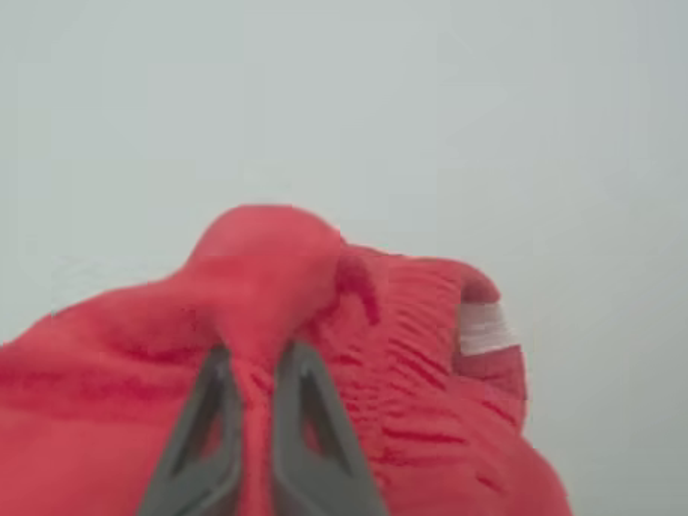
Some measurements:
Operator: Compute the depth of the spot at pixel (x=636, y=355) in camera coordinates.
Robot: 445 mm.
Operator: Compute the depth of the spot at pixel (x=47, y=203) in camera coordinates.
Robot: 474 mm.
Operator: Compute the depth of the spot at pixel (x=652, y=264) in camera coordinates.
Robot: 423 mm.
